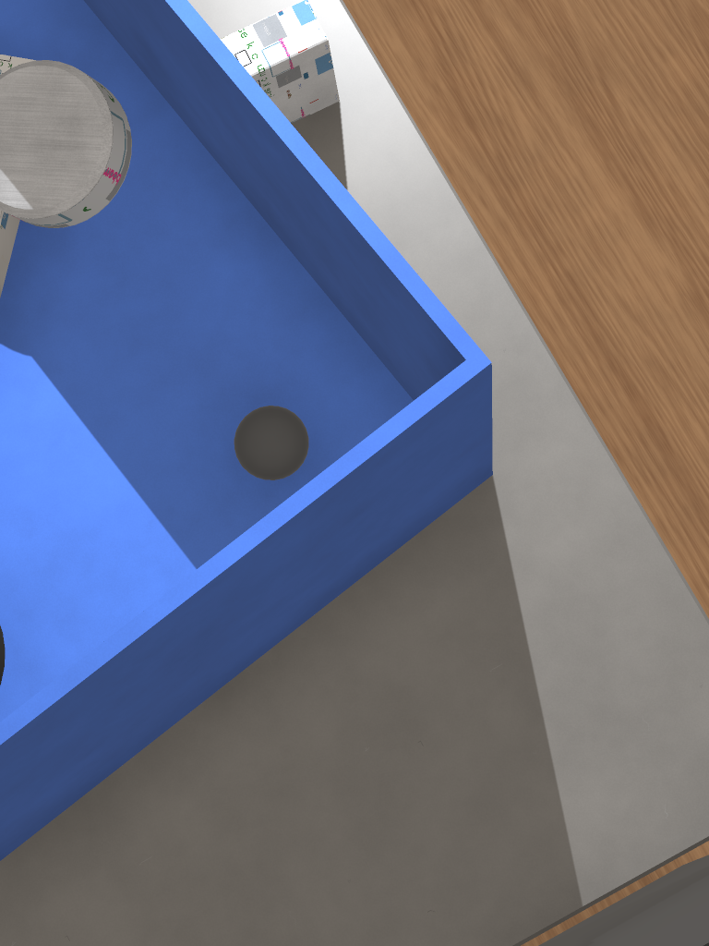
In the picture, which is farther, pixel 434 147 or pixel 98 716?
pixel 434 147

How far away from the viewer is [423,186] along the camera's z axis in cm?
113.9

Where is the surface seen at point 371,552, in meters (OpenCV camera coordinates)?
(0.009, 0.041, 1.055)

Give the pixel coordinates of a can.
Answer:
(59, 144)

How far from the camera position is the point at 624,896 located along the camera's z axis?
1.939 meters

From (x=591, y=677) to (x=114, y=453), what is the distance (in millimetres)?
284

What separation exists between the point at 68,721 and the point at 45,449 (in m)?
0.242

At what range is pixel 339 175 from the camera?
3.754ft

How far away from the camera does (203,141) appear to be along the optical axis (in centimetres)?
114.0

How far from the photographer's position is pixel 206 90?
1.007 metres

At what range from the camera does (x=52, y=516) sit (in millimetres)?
1108

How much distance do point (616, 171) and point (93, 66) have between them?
102.6 cm

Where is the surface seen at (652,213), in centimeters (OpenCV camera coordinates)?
(30.4, -26.5, 208.7)

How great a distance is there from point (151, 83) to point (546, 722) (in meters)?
0.423

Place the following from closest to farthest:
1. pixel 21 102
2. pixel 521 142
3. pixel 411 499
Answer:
1. pixel 411 499
2. pixel 21 102
3. pixel 521 142

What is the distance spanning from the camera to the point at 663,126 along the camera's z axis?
210.8 centimetres

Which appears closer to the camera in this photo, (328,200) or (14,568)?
(328,200)

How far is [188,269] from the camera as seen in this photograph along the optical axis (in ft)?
3.723
